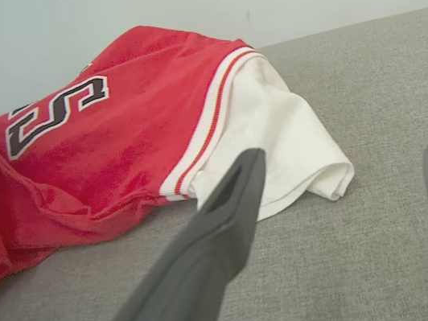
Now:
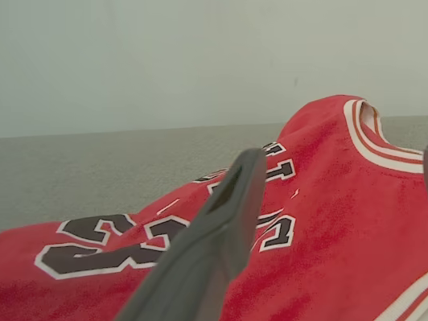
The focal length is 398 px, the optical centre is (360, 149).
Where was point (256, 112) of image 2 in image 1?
hidden
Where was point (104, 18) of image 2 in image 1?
out of view
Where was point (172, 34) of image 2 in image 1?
out of view
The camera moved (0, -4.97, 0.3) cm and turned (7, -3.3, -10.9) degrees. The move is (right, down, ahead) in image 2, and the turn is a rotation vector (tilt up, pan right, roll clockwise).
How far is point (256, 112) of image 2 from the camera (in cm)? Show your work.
Match in image 1: hidden, so can't triangulate
Depth by eye ≈ 66.3 cm
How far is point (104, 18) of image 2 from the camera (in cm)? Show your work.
Match in image 1: out of view, so can't triangulate
Depth by eye ≈ 61.5 cm
